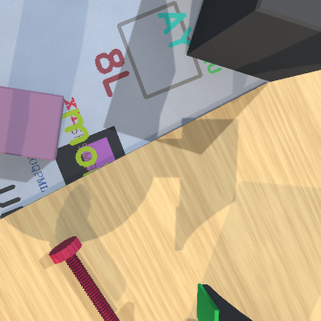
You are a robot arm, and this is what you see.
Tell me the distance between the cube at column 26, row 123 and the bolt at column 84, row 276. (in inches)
I'd say 3 in.
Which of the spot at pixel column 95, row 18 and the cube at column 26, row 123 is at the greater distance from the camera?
The spot at pixel column 95, row 18 is more distant.
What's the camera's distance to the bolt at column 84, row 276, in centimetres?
Around 18 cm.
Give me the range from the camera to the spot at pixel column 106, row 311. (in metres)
Depth: 0.18 m.
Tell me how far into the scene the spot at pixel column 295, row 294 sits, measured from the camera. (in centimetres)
Close to 21 cm.
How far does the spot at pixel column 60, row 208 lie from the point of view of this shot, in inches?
Close to 7 in.
